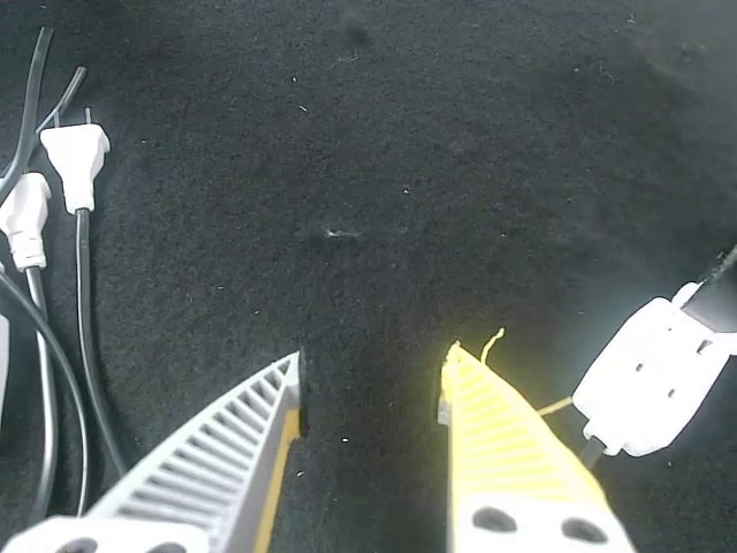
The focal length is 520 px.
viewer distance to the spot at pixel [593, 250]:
22.0 centimetres
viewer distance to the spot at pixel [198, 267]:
20.5 centimetres
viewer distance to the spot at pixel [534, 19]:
30.0 centimetres
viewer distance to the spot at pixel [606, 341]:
19.9 centimetres
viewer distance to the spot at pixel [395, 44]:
28.2 centimetres
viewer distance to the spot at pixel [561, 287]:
21.0 centimetres
